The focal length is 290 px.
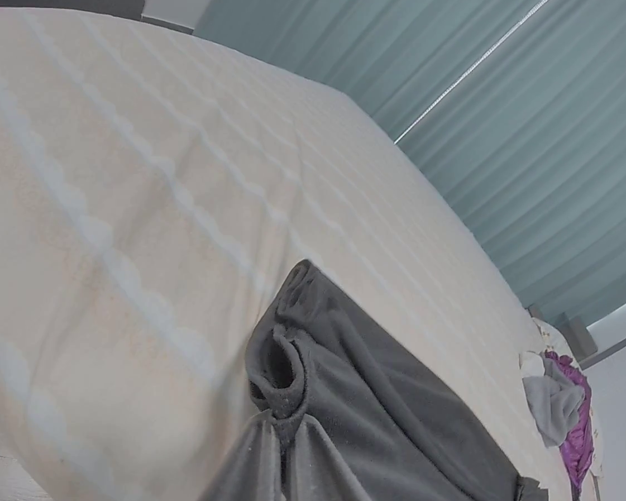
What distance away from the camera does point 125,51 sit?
0.895ft

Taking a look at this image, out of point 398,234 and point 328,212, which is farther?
point 398,234

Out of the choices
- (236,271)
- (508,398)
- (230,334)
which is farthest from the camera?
(508,398)

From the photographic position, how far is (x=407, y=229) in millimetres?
534

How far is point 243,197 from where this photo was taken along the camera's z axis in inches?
9.87

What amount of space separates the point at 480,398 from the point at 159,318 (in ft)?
1.385

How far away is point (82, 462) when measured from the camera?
0.255 feet

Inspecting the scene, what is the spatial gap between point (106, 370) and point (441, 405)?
0.830ft

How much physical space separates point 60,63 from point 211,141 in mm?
175

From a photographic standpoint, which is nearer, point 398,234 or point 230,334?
point 230,334

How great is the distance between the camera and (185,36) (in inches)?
17.38

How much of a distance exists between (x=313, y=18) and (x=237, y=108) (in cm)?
174.1

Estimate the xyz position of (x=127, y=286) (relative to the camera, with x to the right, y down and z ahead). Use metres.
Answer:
(-0.098, 0.018, 0.134)

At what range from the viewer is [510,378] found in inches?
19.56

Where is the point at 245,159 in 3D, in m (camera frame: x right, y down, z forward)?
(-0.070, -0.097, 0.294)

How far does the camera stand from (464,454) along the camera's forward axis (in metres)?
0.217

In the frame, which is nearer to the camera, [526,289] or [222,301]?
[222,301]

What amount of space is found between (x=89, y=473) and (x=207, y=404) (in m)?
0.065

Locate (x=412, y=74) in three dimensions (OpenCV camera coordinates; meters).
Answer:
(0.578, -0.996, 1.478)

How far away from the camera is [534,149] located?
1.354 m

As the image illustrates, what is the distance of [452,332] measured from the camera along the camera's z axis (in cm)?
40.5

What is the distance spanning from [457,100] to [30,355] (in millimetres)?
1857

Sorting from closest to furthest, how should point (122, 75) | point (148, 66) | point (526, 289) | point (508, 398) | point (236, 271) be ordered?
point (236, 271) < point (122, 75) < point (148, 66) < point (508, 398) < point (526, 289)
